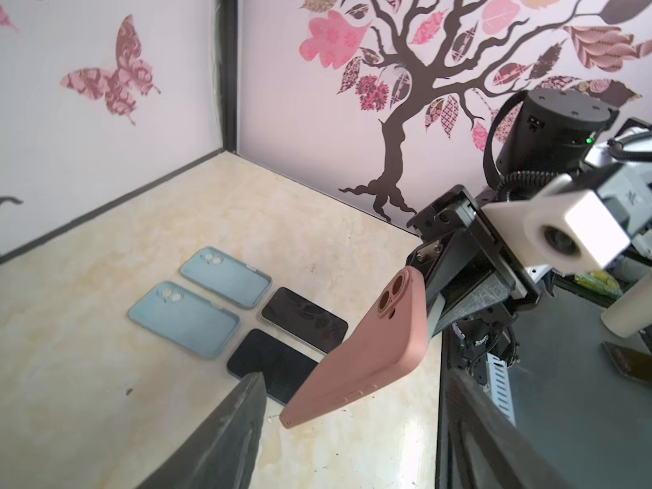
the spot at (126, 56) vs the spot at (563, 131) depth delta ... 0.39 m.
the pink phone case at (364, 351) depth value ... 0.18 m.
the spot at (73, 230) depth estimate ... 0.55 m.
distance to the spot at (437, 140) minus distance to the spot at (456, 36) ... 0.12 m.
